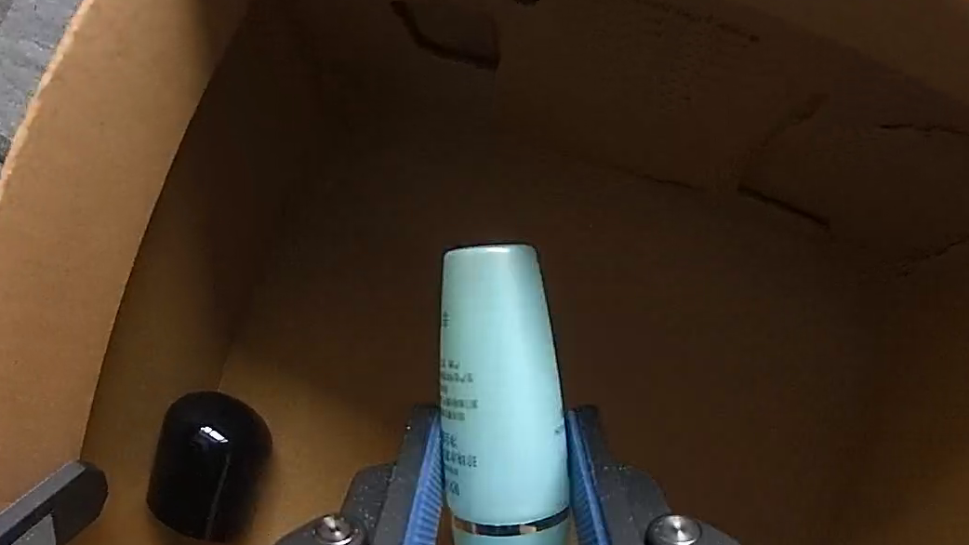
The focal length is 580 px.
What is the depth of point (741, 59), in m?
0.099
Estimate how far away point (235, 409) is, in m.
0.158
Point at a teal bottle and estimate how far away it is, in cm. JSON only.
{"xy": [499, 420], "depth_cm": 10.3}
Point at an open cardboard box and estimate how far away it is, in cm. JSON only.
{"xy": [53, 206], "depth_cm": 9.1}
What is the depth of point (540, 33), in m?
0.119
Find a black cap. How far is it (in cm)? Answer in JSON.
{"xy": [206, 462], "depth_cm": 14.4}
